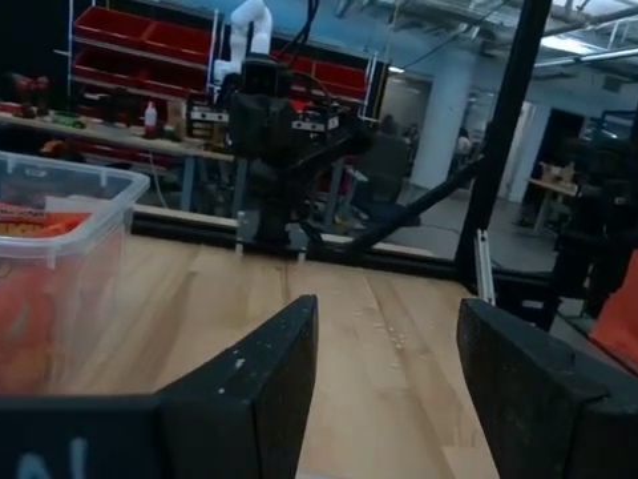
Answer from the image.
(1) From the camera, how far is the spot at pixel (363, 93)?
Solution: It's roughly 437.4cm from the lens.
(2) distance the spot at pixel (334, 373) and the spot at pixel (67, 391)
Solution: approx 23.9cm
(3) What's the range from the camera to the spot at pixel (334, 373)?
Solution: About 45.4cm from the camera.
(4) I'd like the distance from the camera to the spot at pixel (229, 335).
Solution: About 48.9cm.
